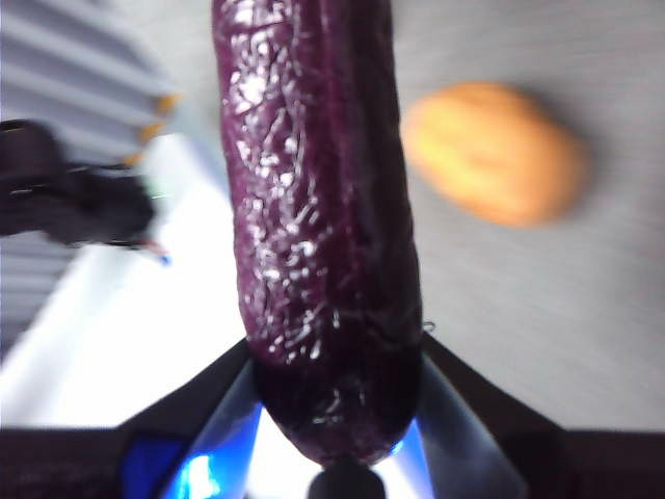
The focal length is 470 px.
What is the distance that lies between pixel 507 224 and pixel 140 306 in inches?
14.41

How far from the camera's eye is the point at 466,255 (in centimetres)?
28.9

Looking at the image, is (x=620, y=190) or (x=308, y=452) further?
(x=620, y=190)

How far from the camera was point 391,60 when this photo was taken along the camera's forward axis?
9.4 cm

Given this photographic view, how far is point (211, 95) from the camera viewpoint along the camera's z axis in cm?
42.8

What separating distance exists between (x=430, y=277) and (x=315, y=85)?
0.228 meters

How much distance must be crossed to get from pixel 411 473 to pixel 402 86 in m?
0.256

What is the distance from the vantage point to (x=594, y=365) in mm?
246

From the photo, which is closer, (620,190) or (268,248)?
(268,248)

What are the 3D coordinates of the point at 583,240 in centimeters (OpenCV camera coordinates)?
(13.1, -0.4, 25.4)

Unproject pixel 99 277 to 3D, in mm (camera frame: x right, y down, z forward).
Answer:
(-259, 31, 504)

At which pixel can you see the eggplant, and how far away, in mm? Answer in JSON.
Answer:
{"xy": [317, 217], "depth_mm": 92}

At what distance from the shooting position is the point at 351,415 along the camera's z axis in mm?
101

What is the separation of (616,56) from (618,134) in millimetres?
43

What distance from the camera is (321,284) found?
0.094 m

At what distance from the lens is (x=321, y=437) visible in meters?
0.103

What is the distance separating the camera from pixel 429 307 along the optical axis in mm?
300

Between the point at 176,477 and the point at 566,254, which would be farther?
the point at 566,254
